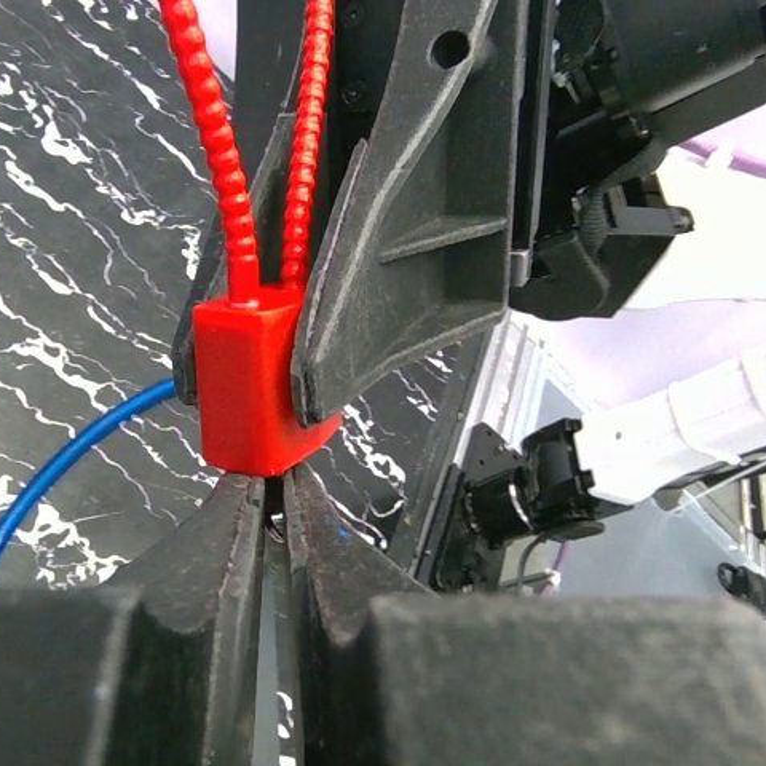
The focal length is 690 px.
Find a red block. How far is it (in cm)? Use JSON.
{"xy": [254, 439], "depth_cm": 12.3}
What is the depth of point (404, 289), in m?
0.15
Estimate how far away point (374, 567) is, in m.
0.09
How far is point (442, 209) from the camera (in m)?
0.17
